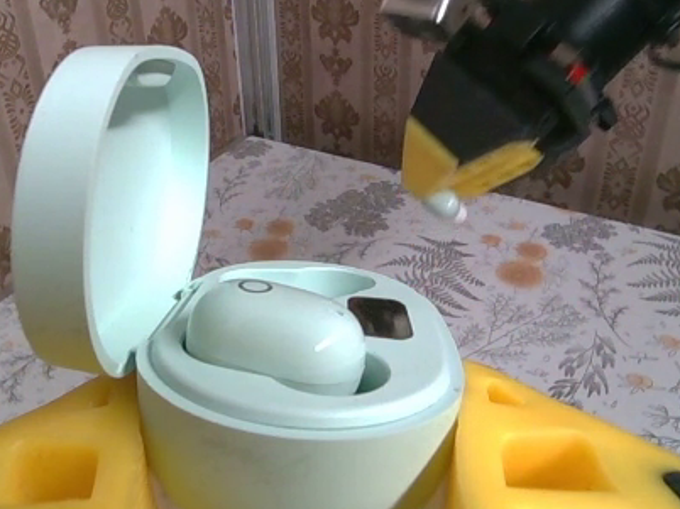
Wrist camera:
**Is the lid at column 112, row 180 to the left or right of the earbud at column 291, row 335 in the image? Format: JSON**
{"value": "left"}

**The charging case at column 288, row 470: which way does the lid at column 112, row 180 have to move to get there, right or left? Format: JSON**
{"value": "right"}

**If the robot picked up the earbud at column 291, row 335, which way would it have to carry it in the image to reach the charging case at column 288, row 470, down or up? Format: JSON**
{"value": "down"}

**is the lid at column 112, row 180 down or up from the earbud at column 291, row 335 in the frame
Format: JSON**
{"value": "up"}

